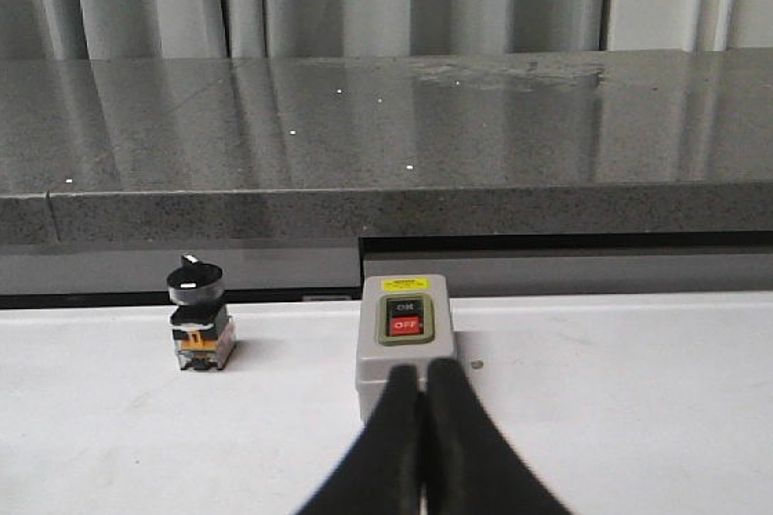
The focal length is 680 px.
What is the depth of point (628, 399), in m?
0.416
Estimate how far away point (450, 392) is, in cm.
9.9
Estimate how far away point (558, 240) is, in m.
0.531
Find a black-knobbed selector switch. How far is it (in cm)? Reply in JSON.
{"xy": [198, 314], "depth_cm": 43.7}
